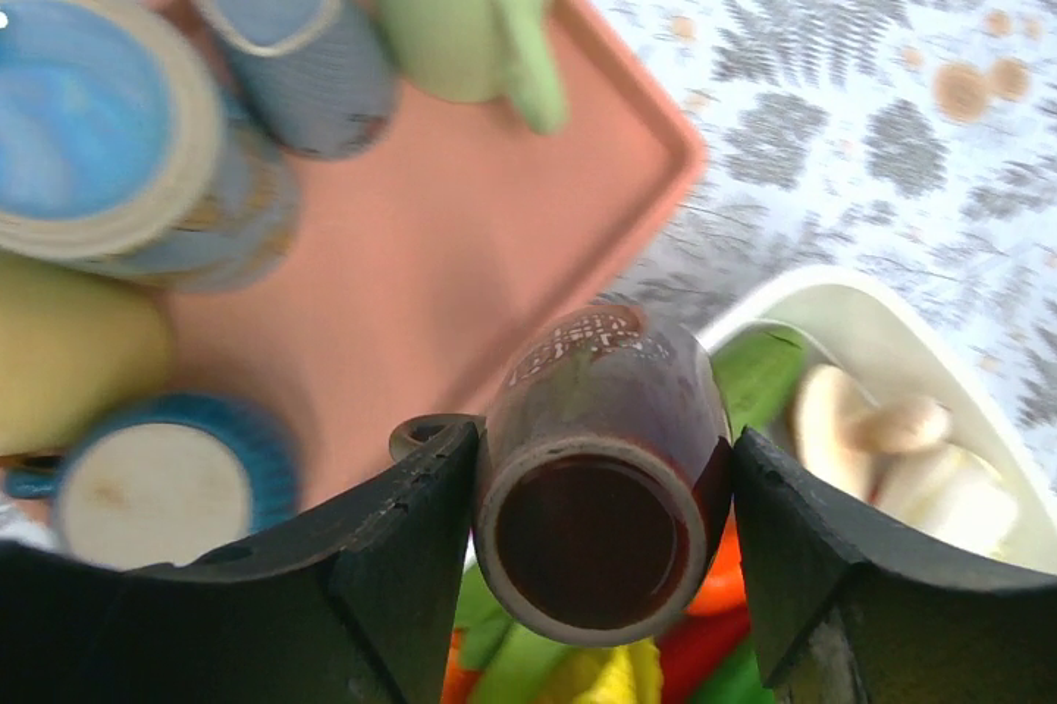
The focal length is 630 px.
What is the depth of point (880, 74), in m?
0.394
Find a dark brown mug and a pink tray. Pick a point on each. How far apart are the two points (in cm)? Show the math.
Dark brown mug: pixel (601, 495), depth ≈ 11.0 cm
Pink tray: pixel (476, 226), depth ≈ 32.0 cm
Gap across the image ≈ 11.3 cm
Depth gap = 32.0 − 11.0 = 21.0 cm
Straight-line distance = √(gap across the image² + depth gap²) = √(11.3² + 21.0²) = 23.8 cm
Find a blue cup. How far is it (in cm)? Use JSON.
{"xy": [173, 483], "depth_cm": 23.1}
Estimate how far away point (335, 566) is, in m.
0.073
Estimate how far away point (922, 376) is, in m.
0.323
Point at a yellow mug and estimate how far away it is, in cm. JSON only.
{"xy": [78, 330], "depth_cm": 22.4}
